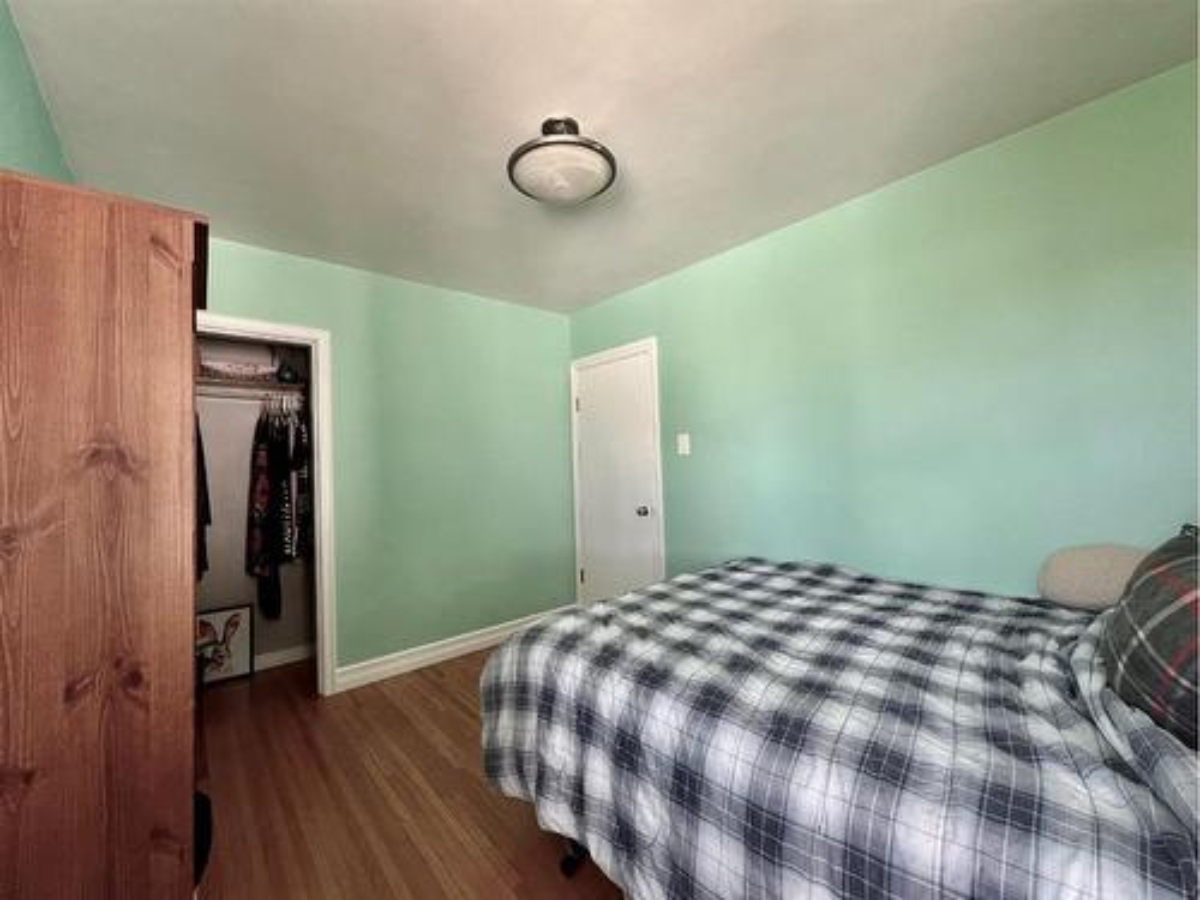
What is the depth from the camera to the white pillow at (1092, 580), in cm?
146.6
